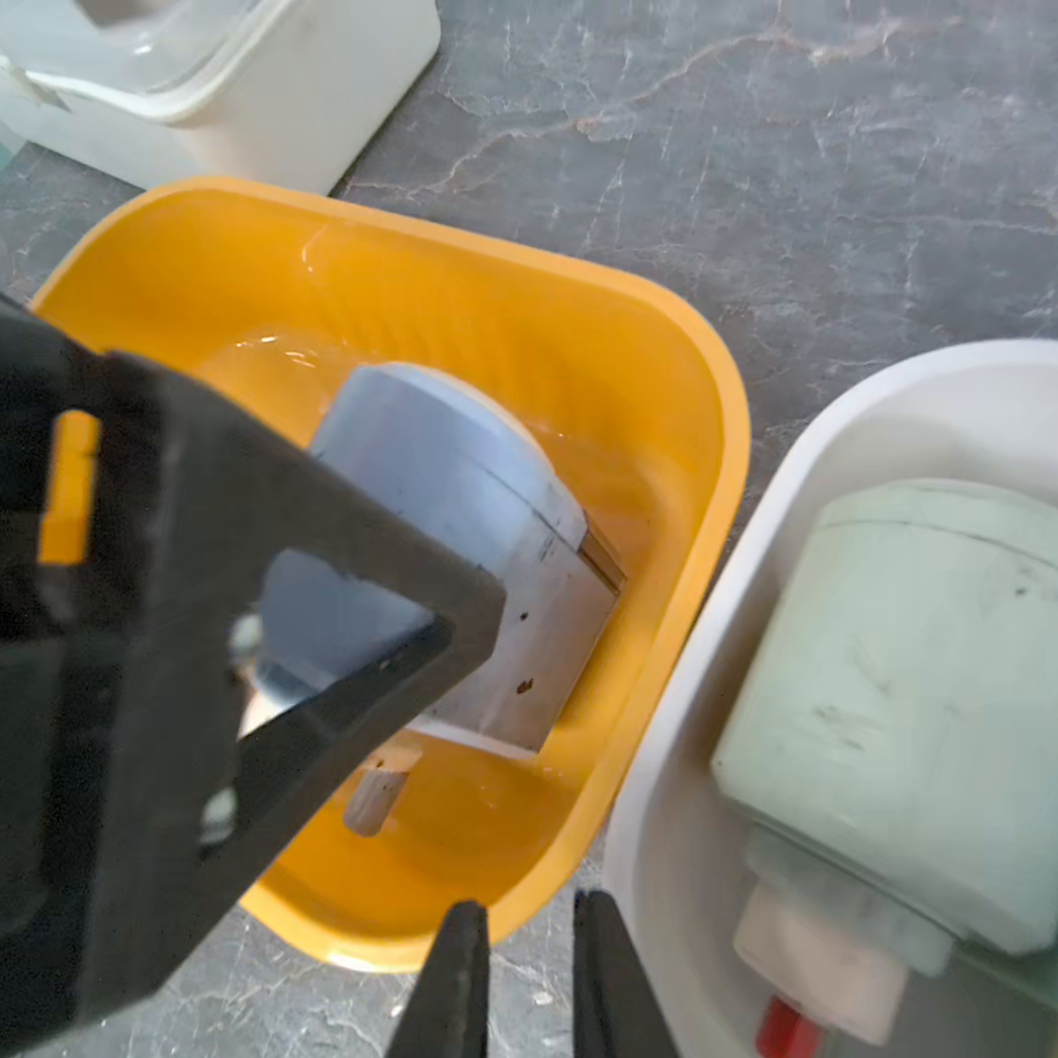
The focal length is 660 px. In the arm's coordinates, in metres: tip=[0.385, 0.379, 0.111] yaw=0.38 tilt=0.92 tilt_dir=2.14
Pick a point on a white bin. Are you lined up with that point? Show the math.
White bin: pixel (1027, 359)
Going straight down, the gripper lands at: (615, 929)
Error right in the image ~ 0.104 m
Error up in the image ~ 0.108 m
Image right, in the arm's axes = (cos(yaw), sin(yaw)) = (cos(0.38), sin(0.38)) = (0.929, 0.371)
Image up, in the arm's axes = (-sin(yaw), cos(yaw)) = (-0.371, 0.929)
Move = error right * image right + error up * image up = 0.104 * (0.929, 0.371) + 0.108 * (-0.371, 0.929) = (0.057, 0.139) m
New position = tip + move = (0.385, 0.379) + (0.057, 0.139) = (0.442, 0.518) m
Length of the move = sqrt(0.057**2 + 0.139**2) = 0.150 m
Lined up (within 0.02 m)? 0.150 >= 0.02, so no
